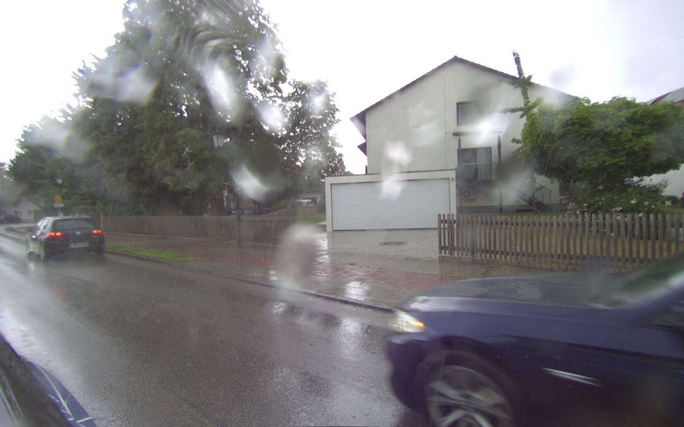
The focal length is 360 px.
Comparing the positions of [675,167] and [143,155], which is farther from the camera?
[143,155]

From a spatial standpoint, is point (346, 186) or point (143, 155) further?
point (143, 155)

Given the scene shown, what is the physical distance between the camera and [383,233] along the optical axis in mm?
16495

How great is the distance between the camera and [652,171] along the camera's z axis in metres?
9.43

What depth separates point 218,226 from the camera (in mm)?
15109

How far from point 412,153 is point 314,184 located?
46.4m

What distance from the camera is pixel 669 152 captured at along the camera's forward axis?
8.62 m

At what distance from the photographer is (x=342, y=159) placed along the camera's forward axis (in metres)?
19.9

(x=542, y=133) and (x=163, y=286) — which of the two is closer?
(x=542, y=133)

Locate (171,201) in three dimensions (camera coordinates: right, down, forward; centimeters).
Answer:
(-1019, -63, 2188)

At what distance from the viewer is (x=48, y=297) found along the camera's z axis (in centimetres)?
665

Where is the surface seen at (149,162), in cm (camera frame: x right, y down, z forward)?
(-910, -235, 1729)

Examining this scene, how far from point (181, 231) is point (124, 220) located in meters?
7.04

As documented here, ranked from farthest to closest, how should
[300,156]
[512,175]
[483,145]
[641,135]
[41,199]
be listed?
1. [41,199]
2. [483,145]
3. [300,156]
4. [512,175]
5. [641,135]

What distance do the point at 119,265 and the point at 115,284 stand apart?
3420mm

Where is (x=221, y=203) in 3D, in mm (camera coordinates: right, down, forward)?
(-6145, -453, 18925)

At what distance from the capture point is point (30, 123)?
38898 mm

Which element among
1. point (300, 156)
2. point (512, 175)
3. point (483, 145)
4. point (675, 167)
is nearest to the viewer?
point (675, 167)

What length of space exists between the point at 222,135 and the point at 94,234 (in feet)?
17.5

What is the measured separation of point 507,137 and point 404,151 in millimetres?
5940

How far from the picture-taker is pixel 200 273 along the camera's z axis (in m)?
9.03

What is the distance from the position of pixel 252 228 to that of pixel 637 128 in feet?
39.3

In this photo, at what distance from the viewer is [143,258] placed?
11.7 metres
